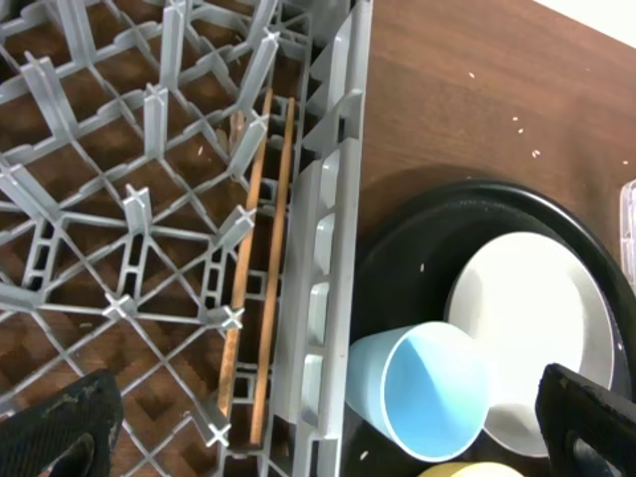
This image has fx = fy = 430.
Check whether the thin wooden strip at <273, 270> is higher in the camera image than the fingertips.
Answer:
yes
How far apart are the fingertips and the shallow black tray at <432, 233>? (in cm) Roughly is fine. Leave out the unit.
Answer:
30
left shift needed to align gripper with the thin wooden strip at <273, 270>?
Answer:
yes
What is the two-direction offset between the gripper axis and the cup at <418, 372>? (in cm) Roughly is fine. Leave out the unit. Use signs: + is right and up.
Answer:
[6, -15]
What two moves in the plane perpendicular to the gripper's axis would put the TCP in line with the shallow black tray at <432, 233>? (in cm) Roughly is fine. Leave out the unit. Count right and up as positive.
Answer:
[9, -9]
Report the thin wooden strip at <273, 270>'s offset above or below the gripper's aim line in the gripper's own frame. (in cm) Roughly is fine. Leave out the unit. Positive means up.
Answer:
-8
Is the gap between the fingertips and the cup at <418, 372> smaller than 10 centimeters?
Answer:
no
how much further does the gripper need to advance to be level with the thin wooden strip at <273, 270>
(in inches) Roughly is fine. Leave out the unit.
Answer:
7
